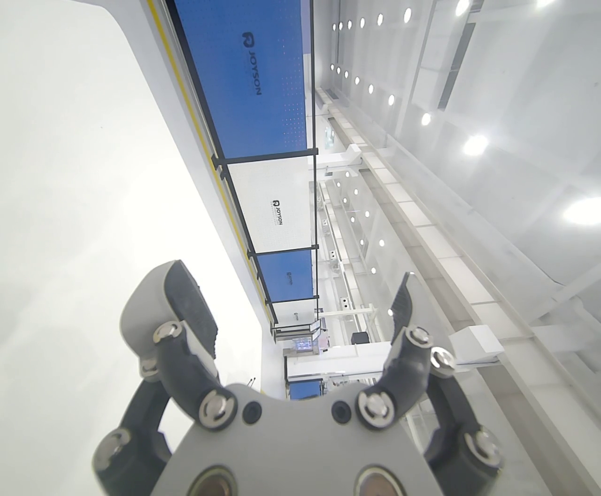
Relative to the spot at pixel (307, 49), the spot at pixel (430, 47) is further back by 1.30 m.
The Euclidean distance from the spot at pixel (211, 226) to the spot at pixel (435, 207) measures 4.02 m.
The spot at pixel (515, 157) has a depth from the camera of 2.30 m.
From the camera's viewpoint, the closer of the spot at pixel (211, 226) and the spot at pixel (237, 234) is the spot at pixel (211, 226).
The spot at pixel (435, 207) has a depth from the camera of 3.55 m.
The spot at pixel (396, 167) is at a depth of 4.41 m.
